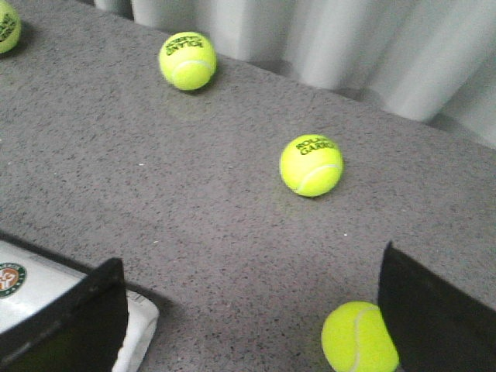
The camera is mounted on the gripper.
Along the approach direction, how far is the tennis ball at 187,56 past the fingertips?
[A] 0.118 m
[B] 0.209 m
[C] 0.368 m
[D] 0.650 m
[C] 0.368 m
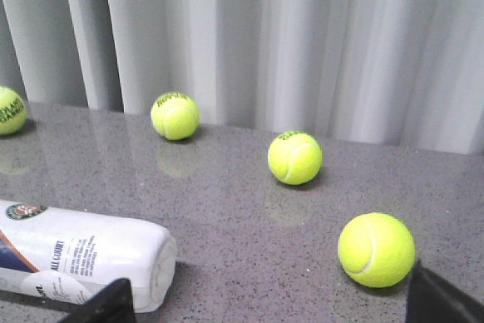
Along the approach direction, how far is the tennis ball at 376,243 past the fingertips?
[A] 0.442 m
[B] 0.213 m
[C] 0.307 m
[B] 0.213 m
